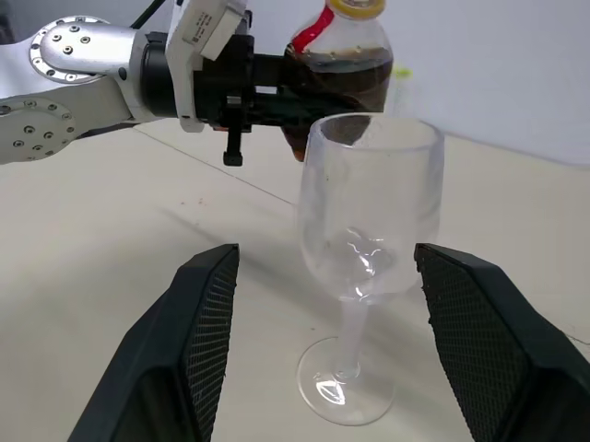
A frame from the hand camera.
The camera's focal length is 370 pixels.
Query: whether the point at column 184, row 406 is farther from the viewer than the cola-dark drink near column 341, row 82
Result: no
